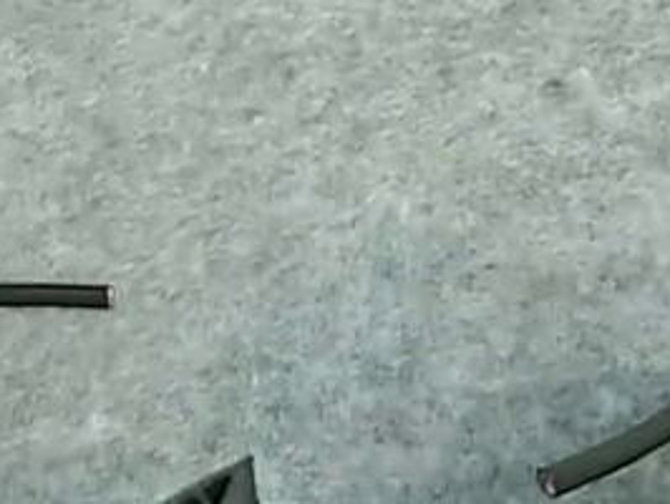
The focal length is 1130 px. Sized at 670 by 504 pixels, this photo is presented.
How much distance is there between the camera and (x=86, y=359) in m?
0.24

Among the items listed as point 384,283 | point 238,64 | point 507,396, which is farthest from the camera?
point 238,64

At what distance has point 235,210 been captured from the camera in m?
0.26

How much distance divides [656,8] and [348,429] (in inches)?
5.22

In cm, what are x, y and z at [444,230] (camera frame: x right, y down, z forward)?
(2.3, -0.4, 24.3)

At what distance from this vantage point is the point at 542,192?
24.6 centimetres

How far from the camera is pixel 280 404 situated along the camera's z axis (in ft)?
0.73

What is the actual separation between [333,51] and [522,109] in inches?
2.04

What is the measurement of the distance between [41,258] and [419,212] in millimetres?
86

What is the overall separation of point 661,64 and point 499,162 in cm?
4.6

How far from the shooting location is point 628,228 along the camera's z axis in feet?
0.78

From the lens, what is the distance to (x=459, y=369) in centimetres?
22.1

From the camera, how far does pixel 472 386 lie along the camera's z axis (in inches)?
8.58

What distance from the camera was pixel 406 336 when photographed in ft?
0.75

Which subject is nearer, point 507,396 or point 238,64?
point 507,396

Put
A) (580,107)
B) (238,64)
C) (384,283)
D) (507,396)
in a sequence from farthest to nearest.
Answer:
(238,64) > (580,107) > (384,283) > (507,396)

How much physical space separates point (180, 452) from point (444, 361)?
0.179ft

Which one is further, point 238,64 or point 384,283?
point 238,64

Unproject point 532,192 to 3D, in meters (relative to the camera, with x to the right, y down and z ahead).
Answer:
(0.042, -0.013, 0.246)

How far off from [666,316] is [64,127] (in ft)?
0.50

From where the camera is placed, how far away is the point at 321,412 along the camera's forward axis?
8.65 inches

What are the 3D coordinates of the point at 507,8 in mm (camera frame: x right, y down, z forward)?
(42, -60, 285)
